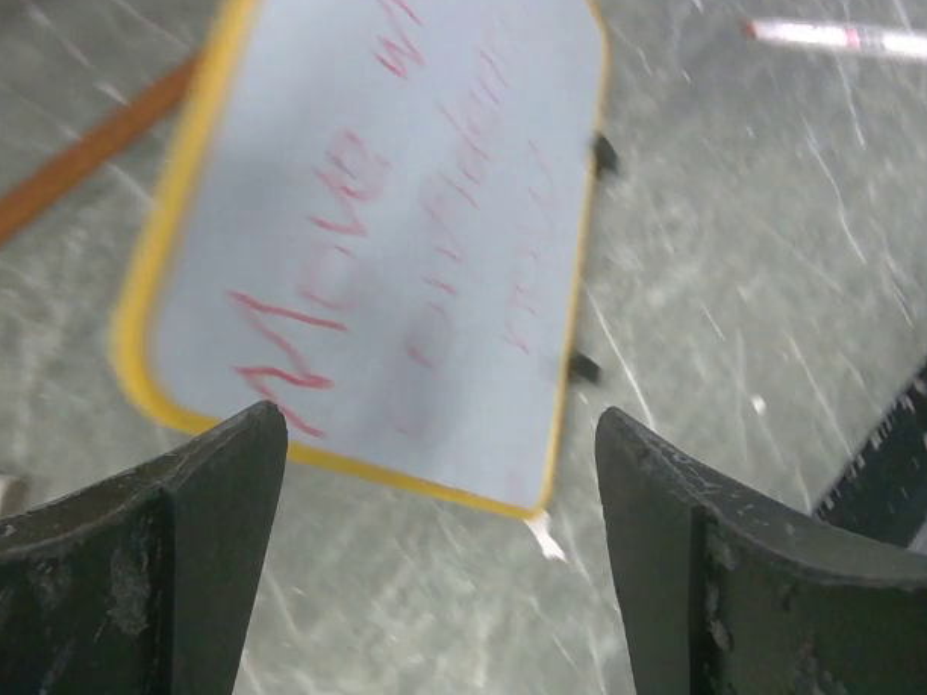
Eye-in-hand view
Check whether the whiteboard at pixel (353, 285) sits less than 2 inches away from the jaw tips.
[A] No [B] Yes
[A] No
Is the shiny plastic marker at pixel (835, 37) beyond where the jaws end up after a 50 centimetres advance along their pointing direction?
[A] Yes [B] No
[B] No
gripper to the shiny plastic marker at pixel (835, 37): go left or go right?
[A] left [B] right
[B] right
